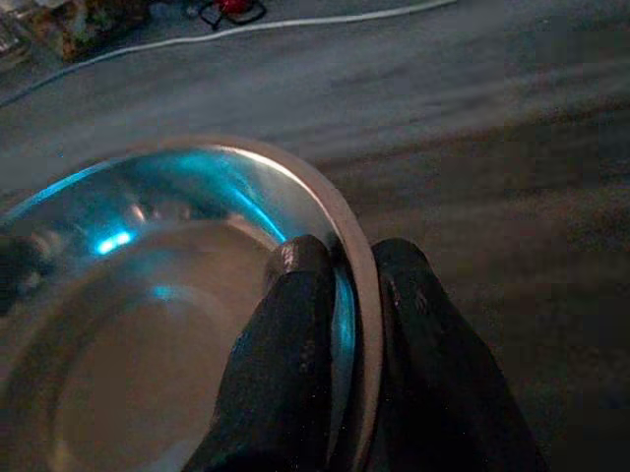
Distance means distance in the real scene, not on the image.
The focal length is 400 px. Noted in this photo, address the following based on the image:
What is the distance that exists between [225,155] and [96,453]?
3.87 inches

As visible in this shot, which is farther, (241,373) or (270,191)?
(270,191)

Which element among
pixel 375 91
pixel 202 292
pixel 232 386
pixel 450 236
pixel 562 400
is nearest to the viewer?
pixel 232 386

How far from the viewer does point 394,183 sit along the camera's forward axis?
13.4cm

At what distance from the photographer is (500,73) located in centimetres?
16.2

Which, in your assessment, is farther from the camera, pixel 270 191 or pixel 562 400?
pixel 270 191

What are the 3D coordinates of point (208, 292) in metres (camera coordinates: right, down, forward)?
(-0.038, 0.022, 0.141)

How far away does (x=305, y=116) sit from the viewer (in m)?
0.18

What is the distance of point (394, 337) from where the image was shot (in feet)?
0.23

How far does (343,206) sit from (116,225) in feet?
0.33

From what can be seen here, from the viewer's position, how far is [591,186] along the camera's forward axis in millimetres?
116

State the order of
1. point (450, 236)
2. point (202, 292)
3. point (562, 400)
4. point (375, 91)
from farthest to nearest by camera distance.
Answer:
point (375, 91) > point (202, 292) > point (450, 236) > point (562, 400)

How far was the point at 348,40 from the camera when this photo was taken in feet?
0.75

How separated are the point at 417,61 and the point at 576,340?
146 mm

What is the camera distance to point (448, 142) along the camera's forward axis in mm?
144

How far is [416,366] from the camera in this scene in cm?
6.2

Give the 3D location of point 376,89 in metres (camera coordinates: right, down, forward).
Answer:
(0.028, -0.065, 0.183)

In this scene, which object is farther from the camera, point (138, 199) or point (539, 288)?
point (138, 199)

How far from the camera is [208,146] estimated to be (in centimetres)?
13.5

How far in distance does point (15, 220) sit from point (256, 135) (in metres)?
0.10

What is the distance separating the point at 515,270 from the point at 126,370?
0.406 feet

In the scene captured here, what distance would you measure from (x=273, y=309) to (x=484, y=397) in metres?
0.04

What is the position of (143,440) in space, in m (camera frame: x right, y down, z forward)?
(-0.050, 0.060, 0.115)
